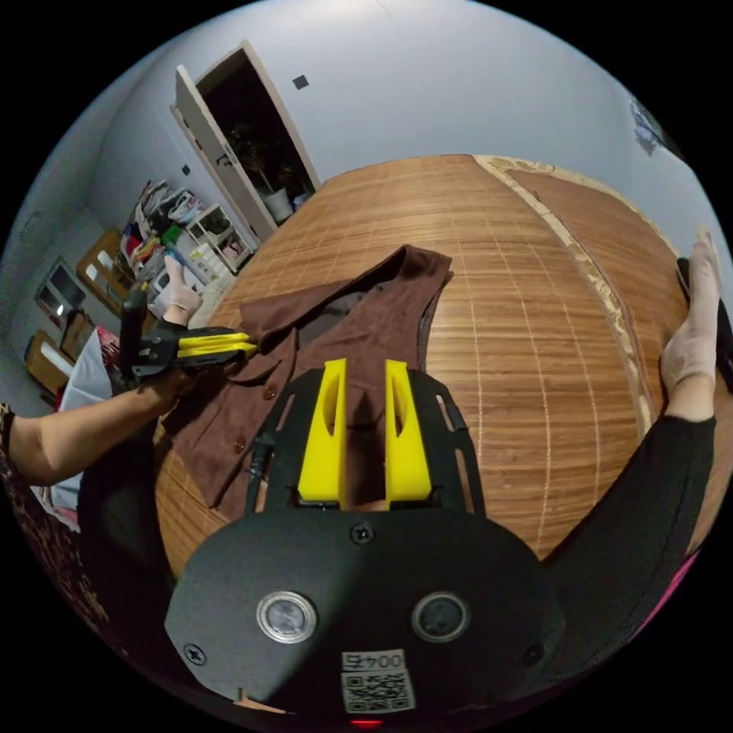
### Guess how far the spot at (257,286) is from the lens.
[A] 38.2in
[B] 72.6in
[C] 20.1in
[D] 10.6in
C

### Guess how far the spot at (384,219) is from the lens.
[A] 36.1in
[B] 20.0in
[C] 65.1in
B

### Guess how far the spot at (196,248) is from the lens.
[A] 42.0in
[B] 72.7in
B

